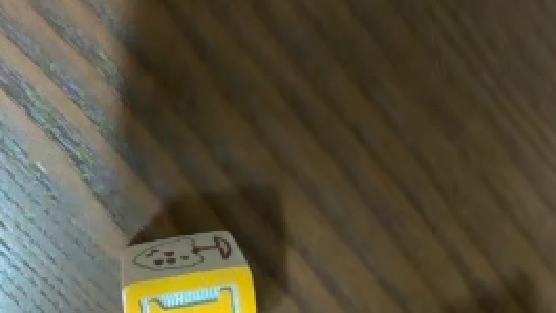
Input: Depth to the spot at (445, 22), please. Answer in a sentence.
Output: The estimated depth of the spot at (445, 22) from the camera is 18.6 centimetres.
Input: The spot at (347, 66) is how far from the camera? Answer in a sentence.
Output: The spot at (347, 66) lies at roughly 18.2 centimetres from the camera.
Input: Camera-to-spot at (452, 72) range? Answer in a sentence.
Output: Relative to the camera, the spot at (452, 72) sits at a depth of 18.9 centimetres.
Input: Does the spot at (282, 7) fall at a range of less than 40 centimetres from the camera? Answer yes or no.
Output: yes
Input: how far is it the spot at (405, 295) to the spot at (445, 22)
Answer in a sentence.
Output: distance from the spot at (405, 295) to the spot at (445, 22) is roughly 7.4 centimetres
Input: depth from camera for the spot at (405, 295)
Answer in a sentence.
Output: The camera is separated from the spot at (405, 295) by 19.7 centimetres.
